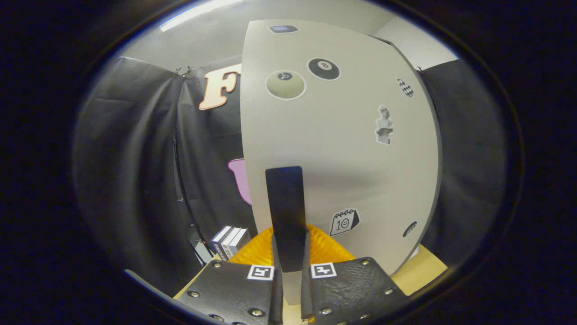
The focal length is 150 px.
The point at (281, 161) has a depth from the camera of 133 millimetres.
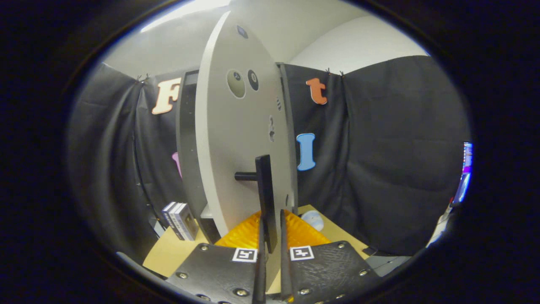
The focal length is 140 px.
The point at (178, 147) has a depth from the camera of 340 millimetres.
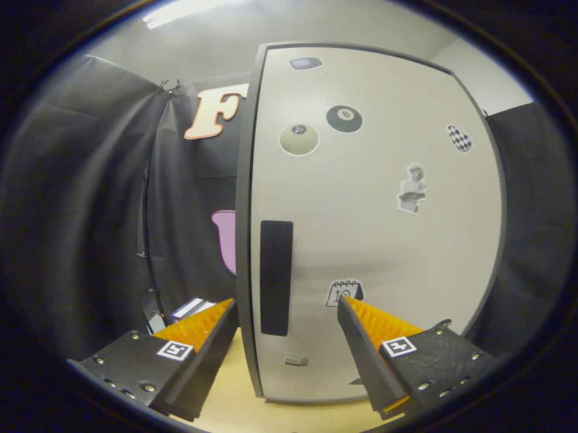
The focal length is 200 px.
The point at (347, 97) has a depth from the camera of 158 millimetres.
